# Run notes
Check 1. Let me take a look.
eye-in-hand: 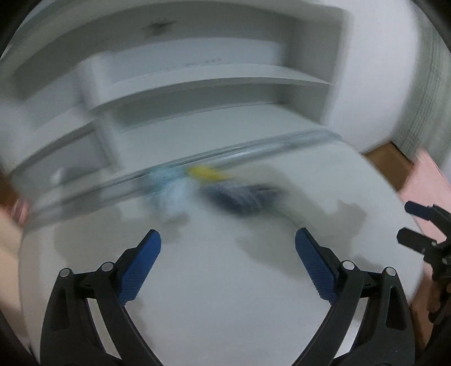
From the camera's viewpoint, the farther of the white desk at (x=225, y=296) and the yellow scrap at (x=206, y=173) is the yellow scrap.
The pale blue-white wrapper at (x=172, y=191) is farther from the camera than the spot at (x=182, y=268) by 7.0 cm.
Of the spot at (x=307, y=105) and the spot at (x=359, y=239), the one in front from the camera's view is the spot at (x=359, y=239).
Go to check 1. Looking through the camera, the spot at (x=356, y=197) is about 25.6 cm away.
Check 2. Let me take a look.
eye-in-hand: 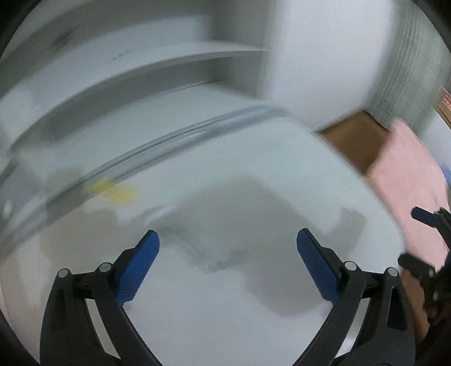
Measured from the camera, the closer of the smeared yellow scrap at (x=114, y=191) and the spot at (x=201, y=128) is the smeared yellow scrap at (x=114, y=191).
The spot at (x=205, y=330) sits 12.6 cm from the camera.
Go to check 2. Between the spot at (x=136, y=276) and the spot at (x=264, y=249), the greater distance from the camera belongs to the spot at (x=264, y=249).
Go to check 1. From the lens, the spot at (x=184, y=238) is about 20.2 cm away.
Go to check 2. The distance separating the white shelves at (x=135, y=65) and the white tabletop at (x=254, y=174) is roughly 23.6 cm.
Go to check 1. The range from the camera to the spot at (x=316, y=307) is 14.5 cm.
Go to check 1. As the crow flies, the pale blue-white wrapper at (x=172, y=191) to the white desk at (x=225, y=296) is 16.1 cm.
